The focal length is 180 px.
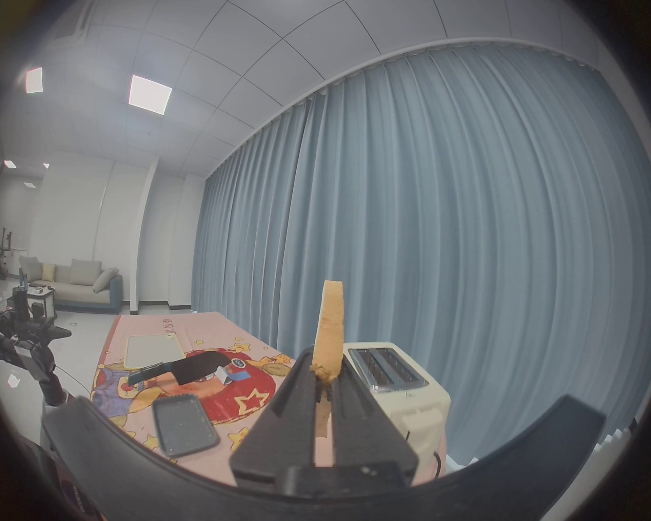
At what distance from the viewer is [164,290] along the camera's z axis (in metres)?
2.901

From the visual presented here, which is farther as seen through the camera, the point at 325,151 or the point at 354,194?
the point at 325,151

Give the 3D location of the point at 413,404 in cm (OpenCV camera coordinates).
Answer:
(10.6, 17.4, 16.1)

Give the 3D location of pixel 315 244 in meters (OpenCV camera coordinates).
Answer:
(-0.066, -0.108, 1.178)

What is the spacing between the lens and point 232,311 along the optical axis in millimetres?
1821

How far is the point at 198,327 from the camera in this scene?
67.4 cm

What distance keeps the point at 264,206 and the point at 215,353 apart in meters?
1.418

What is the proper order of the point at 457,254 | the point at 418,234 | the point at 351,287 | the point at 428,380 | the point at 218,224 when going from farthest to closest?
the point at 218,224 → the point at 351,287 → the point at 418,234 → the point at 457,254 → the point at 428,380

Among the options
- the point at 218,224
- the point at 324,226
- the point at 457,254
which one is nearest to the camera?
the point at 457,254

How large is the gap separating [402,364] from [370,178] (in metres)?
0.971

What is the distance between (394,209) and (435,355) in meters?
0.759

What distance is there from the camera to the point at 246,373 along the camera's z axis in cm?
42.5

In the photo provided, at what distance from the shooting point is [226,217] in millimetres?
2180

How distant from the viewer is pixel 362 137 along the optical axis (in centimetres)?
100.5

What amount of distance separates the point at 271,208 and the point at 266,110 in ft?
4.530

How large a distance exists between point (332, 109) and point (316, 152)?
0.489 m

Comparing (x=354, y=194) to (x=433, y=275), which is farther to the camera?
(x=354, y=194)

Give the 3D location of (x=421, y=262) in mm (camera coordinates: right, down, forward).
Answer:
(465, 11, 789)

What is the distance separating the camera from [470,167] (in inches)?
25.73

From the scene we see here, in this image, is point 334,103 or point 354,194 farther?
point 334,103

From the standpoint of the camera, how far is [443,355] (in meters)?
0.674

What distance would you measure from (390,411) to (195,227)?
4272mm

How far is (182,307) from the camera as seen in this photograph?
3.024 meters
